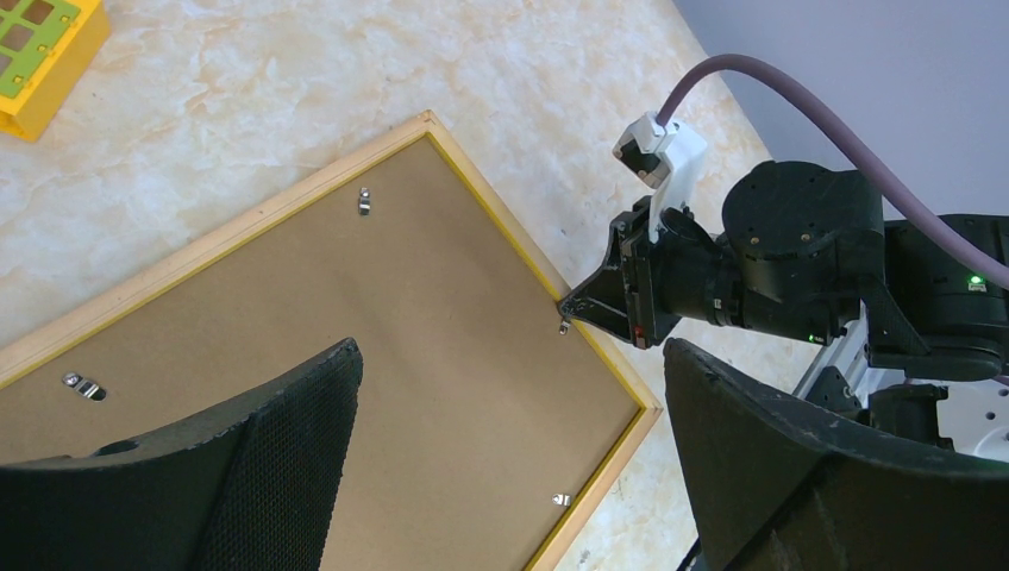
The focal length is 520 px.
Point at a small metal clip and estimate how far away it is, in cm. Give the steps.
Location: (86, 387)
Edge pixels: (65, 375), (104, 398)
Apparent size = √((104 − 65)² + (398 − 375)²) = 45 px
Actual size ≈ 2.4 cm
Distance = focal length × actual size / apparent size = 520 × 2.4 / 45 = 27.7 cm
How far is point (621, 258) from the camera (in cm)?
35.0
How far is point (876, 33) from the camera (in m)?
0.597
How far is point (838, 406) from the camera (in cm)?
60.5
